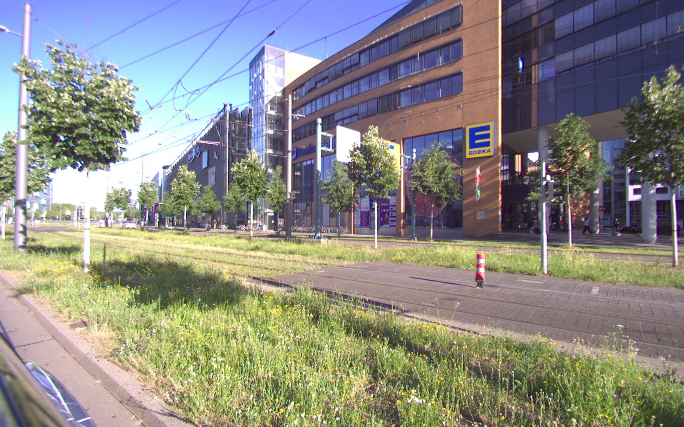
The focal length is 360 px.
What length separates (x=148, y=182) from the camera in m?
41.2

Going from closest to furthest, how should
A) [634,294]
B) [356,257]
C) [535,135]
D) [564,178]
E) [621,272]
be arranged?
[634,294]
[621,272]
[356,257]
[564,178]
[535,135]

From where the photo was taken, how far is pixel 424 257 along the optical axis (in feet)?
49.3

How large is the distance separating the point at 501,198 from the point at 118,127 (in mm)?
30781

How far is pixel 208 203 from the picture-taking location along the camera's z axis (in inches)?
2213

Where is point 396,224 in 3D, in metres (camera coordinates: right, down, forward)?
(6.54, 1.32, 38.78)

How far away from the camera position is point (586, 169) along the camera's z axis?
72.0 feet

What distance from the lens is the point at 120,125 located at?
8.51m

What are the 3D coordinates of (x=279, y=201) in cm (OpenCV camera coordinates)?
(-672, -120, 4175)

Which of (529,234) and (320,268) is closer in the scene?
(320,268)

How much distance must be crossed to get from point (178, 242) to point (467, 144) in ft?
86.0

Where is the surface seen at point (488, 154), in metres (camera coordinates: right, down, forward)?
(13.63, -5.02, 31.97)

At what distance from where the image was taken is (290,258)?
1601 centimetres

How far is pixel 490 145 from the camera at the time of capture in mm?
31810

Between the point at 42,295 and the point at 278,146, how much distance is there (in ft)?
187

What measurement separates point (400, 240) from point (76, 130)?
2691 cm

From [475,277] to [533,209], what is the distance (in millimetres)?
28642

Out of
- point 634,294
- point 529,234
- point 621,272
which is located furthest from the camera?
point 529,234

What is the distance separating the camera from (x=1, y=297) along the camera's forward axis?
6.91 meters

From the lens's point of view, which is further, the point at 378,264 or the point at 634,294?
the point at 378,264

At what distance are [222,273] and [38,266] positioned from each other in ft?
16.3

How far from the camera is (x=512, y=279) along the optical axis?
10.1 metres

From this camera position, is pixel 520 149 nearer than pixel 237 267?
No
